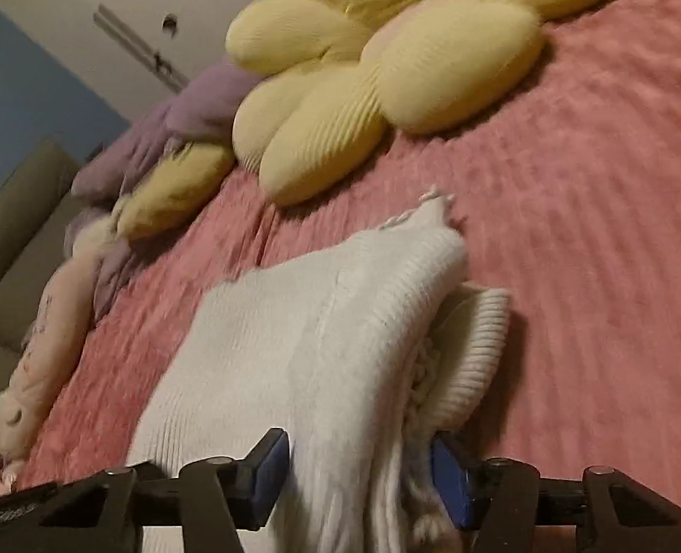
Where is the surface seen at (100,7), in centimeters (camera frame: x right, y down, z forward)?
(-123.4, -143.0, 186.4)

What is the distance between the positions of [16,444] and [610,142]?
101.8 centimetres

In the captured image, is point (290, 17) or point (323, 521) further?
point (290, 17)

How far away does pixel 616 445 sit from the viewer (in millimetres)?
125

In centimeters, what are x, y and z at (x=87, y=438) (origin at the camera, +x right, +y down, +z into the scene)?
(-34.2, 20.7, 52.7)

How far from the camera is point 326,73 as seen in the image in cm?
53.8

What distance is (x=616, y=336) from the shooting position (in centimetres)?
15.0

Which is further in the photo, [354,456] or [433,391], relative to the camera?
[433,391]

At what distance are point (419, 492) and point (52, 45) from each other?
2.90m

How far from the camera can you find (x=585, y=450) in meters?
0.13

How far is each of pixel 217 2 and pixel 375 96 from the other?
6.349 ft

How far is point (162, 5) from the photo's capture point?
6.124 feet

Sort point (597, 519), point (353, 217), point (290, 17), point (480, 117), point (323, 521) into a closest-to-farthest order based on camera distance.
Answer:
point (597, 519) < point (323, 521) < point (480, 117) < point (353, 217) < point (290, 17)

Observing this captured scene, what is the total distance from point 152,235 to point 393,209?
64.0 cm

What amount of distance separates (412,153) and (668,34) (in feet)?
0.72

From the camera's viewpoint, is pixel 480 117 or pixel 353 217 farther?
pixel 353 217

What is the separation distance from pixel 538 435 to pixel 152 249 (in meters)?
0.85

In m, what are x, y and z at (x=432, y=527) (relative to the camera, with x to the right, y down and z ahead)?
(0.027, 0.072, 0.118)

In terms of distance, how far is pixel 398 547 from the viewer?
0.11 m

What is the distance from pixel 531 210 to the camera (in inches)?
8.73

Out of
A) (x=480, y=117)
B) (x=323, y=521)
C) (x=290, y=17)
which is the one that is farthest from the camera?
(x=290, y=17)

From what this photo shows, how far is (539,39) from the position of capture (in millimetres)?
291

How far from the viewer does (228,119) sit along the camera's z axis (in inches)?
28.20
